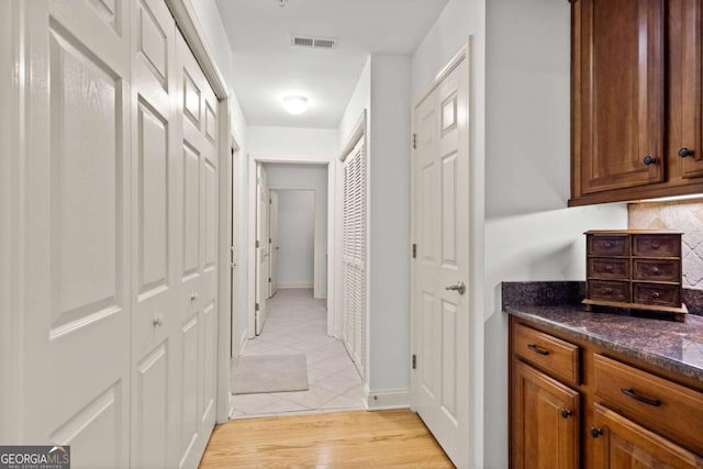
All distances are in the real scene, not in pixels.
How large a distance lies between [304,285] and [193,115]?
23.2 ft

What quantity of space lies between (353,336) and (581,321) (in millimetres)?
2467

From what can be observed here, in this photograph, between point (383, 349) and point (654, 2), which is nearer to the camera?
point (654, 2)

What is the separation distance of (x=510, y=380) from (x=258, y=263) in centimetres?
333

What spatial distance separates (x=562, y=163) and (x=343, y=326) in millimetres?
3065

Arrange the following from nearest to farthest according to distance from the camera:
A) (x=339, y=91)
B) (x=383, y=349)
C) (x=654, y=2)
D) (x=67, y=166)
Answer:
(x=67, y=166) < (x=654, y=2) < (x=383, y=349) < (x=339, y=91)

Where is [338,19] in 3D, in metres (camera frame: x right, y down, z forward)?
(-0.08, -1.31, 2.28)

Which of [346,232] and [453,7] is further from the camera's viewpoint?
[346,232]

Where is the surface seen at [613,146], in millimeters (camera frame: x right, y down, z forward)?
(1060, -356, 1521)

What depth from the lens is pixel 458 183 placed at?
6.40 ft

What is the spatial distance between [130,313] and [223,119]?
1.65 m

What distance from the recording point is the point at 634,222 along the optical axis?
71.0 inches

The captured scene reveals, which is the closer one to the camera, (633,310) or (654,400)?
(654,400)

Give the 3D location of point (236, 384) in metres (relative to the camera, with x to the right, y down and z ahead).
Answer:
(-0.93, 1.21, 3.03)

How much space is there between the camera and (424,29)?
2373mm

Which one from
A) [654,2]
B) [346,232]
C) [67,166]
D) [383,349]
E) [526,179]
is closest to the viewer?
[67,166]

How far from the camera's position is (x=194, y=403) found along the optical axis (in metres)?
1.86

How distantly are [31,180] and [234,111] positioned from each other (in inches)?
115

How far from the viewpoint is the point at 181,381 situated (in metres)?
1.63

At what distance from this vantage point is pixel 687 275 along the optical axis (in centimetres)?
159

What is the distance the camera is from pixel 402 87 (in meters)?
2.76

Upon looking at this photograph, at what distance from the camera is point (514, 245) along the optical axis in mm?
1725

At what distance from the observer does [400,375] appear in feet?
8.87
